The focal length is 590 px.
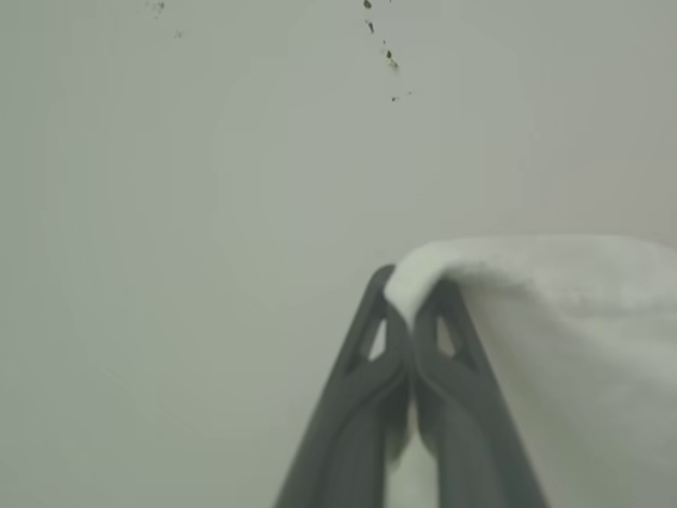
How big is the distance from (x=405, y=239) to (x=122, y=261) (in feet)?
0.456

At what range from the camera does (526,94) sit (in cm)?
28.9

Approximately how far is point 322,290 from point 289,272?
0.061ft

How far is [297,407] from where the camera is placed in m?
0.303

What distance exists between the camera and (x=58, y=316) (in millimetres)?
308

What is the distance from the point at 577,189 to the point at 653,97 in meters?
0.065

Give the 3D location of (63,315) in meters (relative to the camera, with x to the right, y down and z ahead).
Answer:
(-0.131, 0.030, 0.308)

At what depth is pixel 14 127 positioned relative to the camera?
1.003 feet

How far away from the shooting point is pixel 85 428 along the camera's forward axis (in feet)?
1.019

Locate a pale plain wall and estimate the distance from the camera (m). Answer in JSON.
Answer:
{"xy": [154, 185], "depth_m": 0.302}

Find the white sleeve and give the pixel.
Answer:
[632, 390]

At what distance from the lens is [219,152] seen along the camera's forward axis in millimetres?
300

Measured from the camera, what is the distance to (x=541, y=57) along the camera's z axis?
28.9 cm

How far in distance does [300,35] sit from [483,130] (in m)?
0.104

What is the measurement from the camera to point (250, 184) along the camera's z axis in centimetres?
29.9

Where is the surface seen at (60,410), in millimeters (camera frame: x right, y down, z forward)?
(-134, 77, 311)
